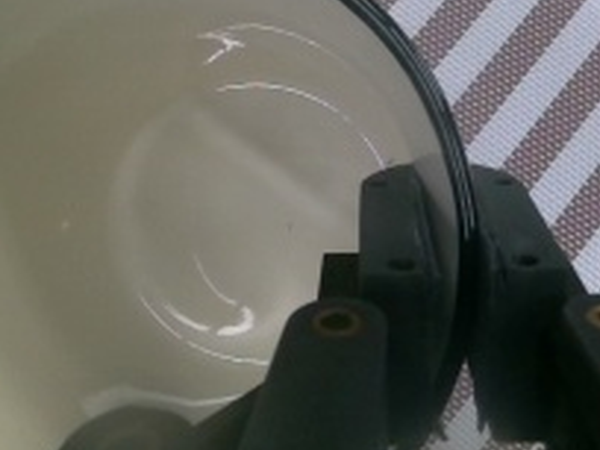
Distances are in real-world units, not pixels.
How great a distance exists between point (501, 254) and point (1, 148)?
0.073 meters

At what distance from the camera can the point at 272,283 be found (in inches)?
6.58

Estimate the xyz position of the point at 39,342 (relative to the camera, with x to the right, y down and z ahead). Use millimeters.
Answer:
(-40, 18, 106)

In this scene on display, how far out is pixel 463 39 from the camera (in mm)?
189

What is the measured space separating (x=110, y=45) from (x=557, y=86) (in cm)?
13.9

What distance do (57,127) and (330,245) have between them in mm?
78

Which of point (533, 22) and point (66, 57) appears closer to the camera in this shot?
point (66, 57)

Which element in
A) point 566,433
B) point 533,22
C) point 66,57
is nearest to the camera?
point 566,433

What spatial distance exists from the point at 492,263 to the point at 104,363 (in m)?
0.081

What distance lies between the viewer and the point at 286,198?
0.167 metres

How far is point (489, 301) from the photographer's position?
2.92 inches

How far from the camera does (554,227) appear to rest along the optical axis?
0.599ft

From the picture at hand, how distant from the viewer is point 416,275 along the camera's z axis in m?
0.074

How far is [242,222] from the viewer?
167 mm

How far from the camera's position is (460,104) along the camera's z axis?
0.617ft

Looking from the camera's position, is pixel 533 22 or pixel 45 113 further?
pixel 533 22

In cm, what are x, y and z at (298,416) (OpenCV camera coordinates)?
(0.0, 1.7, 5.8)

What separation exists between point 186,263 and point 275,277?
0.022 metres

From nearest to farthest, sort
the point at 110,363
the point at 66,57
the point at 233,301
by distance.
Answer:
the point at 66,57
the point at 110,363
the point at 233,301

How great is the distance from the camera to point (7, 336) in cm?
10.1

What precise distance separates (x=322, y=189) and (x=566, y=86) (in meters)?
0.084

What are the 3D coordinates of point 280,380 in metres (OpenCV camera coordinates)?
(-0.002, 0.015, 0.063)

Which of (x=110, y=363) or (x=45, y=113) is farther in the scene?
(x=110, y=363)
